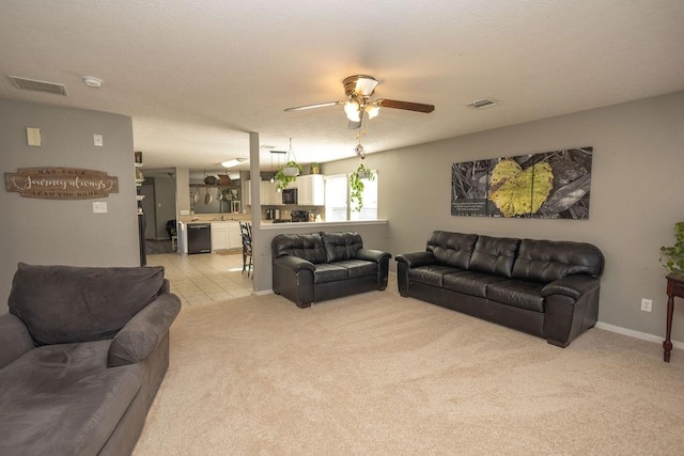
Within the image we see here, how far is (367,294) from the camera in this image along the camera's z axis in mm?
4910

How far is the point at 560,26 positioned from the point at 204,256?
8.25 meters

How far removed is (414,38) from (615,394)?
2859mm

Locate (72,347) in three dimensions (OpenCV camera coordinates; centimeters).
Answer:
(-171, 76, 207)

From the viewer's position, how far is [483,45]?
86.7 inches

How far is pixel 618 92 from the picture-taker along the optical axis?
3.10 meters

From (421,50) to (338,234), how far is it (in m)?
3.39

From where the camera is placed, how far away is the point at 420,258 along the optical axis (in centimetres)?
478

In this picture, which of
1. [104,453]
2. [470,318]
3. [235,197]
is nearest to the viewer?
[104,453]

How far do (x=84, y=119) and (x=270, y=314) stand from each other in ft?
10.2

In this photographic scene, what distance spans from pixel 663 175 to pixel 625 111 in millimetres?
754

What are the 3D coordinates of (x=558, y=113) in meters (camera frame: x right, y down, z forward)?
(2.53, -1.34, 3.83)

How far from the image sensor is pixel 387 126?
14.6 feet

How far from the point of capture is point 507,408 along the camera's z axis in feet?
7.22

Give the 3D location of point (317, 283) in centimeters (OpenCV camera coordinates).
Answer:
(-32, 74, 437)

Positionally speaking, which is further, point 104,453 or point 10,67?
point 10,67

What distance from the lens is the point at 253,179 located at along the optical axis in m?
4.82

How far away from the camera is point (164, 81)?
2.84 meters

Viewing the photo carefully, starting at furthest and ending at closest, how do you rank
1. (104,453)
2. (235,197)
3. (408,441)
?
(235,197), (408,441), (104,453)

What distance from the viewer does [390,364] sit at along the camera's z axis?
110 inches

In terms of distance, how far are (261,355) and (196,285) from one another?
3.10m

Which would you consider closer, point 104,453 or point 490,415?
point 104,453

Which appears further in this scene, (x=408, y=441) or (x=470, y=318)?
(x=470, y=318)
